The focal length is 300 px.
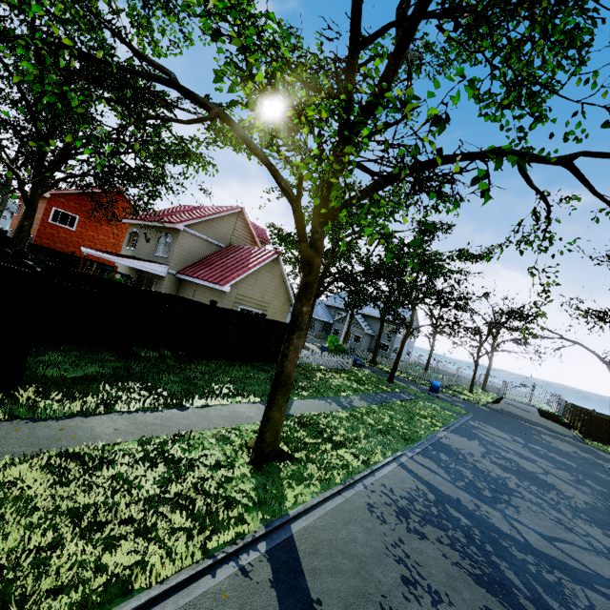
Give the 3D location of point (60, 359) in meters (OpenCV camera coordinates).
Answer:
(-6.12, 1.37, 7.64)

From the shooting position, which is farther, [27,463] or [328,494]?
[328,494]

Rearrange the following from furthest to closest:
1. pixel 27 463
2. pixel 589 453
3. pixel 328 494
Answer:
pixel 589 453, pixel 328 494, pixel 27 463

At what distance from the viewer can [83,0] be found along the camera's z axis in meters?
5.36

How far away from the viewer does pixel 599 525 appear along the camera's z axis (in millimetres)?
8594

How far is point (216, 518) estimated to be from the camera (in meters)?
4.37

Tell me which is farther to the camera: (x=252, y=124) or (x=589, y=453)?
(x=589, y=453)

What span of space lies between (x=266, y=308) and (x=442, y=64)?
15238mm

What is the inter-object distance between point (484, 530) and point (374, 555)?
3.35m

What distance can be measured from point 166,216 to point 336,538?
2290 cm

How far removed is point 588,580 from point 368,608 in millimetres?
5197

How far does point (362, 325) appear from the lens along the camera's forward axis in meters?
47.9

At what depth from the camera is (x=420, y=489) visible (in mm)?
7512

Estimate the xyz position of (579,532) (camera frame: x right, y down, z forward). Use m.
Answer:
(7.01, 5.79, 7.77)

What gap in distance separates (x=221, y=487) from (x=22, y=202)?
43.0 meters

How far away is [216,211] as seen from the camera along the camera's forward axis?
22.4 meters

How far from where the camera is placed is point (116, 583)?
10.2ft

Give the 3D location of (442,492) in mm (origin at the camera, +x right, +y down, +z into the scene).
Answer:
(3485, 4740, 7719)

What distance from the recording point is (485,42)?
4656 mm

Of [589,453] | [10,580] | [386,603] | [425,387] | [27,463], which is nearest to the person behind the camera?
[10,580]

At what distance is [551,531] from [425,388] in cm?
2194

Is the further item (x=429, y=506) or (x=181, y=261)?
(x=181, y=261)

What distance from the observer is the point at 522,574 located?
5391 mm
